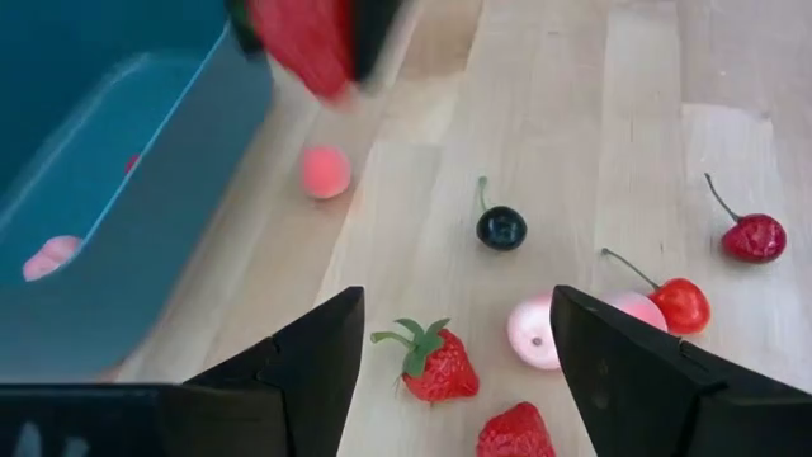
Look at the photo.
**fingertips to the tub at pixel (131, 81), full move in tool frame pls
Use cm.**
Left: 23.4 cm, up: 5.8 cm, forward: 25.0 cm

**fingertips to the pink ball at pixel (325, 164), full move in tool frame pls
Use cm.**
Left: 6.0 cm, up: 1.1 cm, forward: 14.2 cm

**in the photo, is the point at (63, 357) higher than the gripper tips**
No

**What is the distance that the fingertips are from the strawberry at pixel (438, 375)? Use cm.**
7.6 cm

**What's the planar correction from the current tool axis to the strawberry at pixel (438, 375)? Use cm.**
Right: 0.2 cm, down: 6.1 cm

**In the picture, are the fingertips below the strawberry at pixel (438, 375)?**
No

